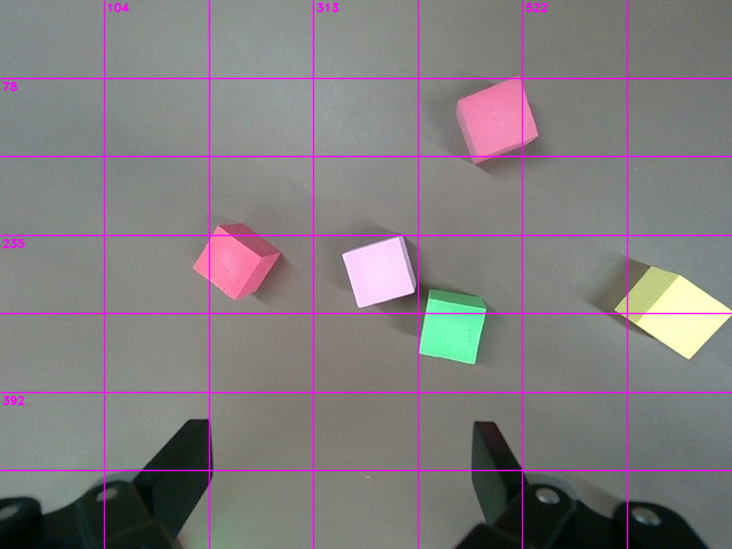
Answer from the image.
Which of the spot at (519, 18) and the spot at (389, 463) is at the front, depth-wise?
The spot at (519, 18)

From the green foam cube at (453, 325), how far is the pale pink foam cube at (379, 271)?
9.5 centimetres

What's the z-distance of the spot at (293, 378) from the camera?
56.8 centimetres

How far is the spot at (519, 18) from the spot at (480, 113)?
12.8 centimetres

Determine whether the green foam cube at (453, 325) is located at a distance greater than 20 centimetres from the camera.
Yes

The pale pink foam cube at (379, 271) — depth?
46.4 centimetres

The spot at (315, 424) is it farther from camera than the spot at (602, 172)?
Yes

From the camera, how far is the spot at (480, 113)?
42.4 centimetres

